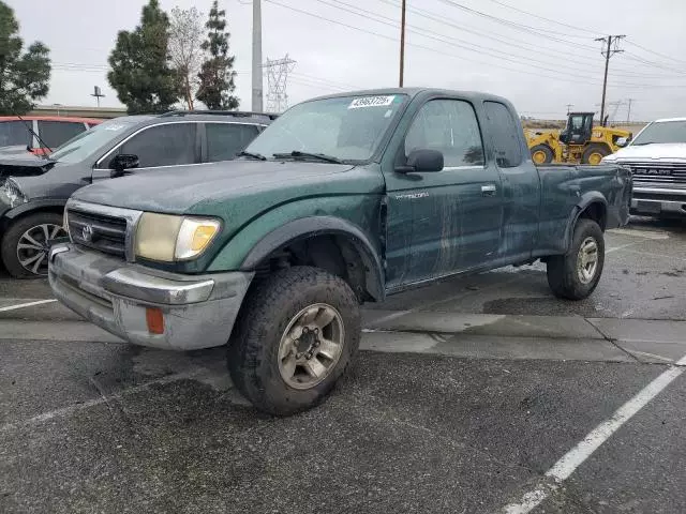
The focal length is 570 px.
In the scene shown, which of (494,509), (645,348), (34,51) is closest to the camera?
(494,509)

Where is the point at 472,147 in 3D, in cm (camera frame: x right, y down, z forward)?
(100, -85, 441)

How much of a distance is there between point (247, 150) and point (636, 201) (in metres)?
8.48

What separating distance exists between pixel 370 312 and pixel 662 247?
6037 mm

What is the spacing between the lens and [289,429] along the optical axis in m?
3.06

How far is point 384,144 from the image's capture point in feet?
12.2

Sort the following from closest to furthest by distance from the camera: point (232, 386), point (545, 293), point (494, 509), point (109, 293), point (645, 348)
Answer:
point (494, 509), point (109, 293), point (232, 386), point (645, 348), point (545, 293)

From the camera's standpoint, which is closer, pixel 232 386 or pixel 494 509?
pixel 494 509

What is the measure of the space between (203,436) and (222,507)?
63 cm

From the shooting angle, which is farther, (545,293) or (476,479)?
(545,293)

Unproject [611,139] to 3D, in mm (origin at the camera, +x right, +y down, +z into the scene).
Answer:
(10338, -4519, 21828)

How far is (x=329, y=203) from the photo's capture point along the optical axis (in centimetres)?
330

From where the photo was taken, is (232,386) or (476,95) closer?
(232,386)

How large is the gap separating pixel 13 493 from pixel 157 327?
91cm

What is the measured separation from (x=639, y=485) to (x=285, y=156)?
114 inches

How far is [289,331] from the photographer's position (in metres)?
3.12

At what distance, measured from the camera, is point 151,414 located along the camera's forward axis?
319 cm

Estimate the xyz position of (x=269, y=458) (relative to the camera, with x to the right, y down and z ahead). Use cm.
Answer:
(-36, 99, 277)

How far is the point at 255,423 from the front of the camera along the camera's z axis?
10.2ft

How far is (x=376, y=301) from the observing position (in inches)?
144

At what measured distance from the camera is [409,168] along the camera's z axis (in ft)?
12.0

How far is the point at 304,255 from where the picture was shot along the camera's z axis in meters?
3.57

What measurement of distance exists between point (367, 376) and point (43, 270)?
14.0 feet
